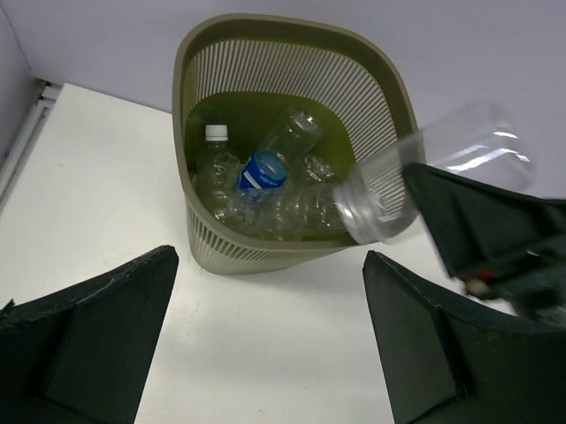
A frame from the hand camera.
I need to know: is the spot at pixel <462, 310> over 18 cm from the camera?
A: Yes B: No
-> B
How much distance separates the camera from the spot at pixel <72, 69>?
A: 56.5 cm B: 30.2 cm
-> A
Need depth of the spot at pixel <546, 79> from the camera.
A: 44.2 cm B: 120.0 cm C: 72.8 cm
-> A
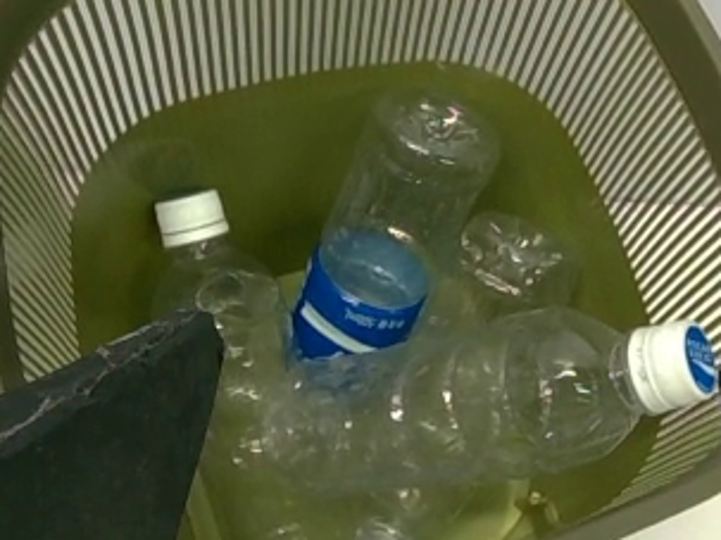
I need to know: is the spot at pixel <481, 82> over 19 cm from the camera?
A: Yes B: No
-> A
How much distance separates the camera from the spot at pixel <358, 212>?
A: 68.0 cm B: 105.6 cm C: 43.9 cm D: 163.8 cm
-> C
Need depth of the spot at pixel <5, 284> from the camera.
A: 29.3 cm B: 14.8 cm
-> A
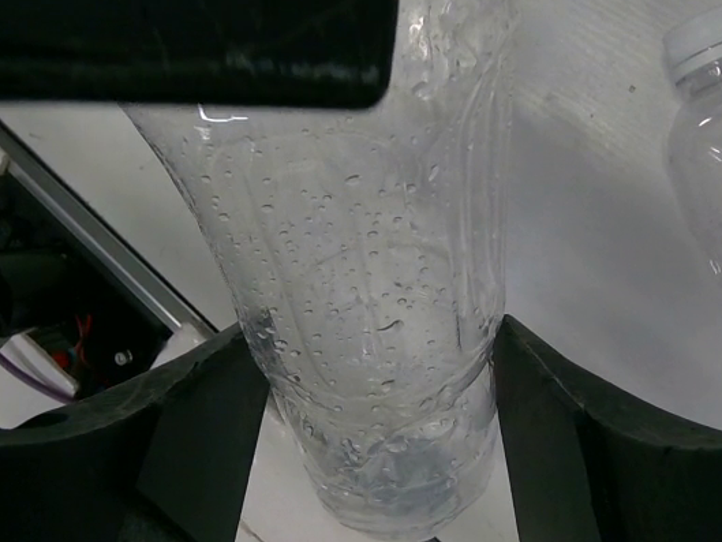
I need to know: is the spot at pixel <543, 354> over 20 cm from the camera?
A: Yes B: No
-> B
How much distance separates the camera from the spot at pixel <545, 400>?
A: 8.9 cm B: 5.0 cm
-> A
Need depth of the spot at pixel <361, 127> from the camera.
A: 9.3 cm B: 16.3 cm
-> A
